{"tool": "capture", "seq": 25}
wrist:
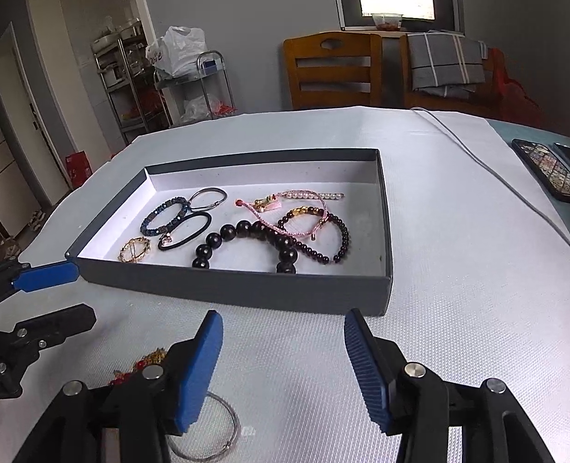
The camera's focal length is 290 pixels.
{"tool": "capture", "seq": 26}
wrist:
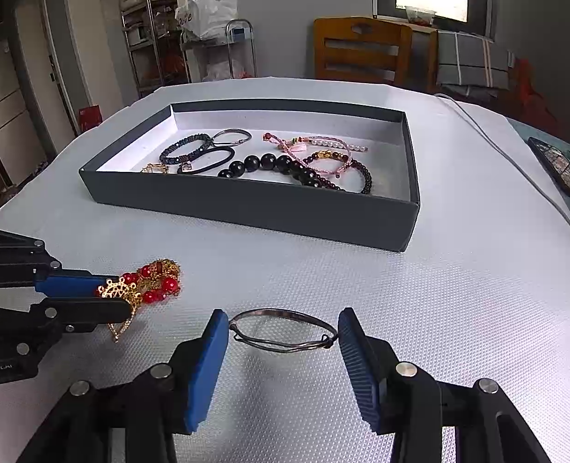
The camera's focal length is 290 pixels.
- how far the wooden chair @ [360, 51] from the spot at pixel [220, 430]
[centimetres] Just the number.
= 124.1
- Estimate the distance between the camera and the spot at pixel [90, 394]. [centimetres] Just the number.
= 5.8
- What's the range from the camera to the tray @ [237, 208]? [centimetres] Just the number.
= 19.3
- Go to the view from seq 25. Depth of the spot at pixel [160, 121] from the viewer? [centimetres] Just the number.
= 227.6
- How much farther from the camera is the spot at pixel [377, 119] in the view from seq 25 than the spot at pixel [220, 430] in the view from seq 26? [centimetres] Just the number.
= 33.9
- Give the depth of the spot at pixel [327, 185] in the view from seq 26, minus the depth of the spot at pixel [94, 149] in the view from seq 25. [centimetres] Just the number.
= -175.0
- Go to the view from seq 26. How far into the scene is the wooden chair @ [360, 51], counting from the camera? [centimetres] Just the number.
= 96.4
